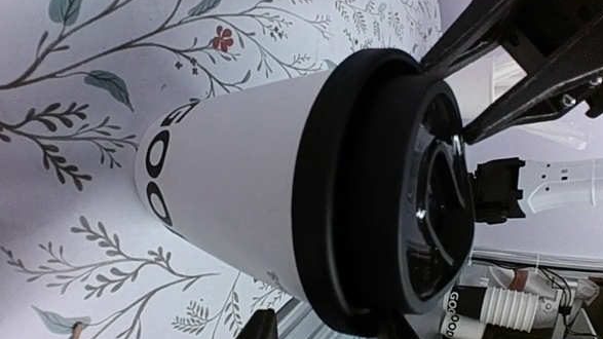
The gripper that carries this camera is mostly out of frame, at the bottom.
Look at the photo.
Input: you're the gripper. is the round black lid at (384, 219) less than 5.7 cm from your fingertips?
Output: yes
